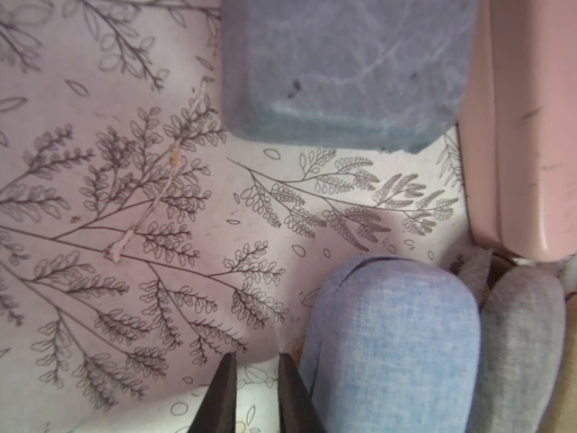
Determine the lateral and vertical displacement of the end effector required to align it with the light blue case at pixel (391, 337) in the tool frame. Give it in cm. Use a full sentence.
The horizontal and vertical correction to target the light blue case at pixel (391, 337) is 4.0 centimeters right and 2.3 centimeters up.

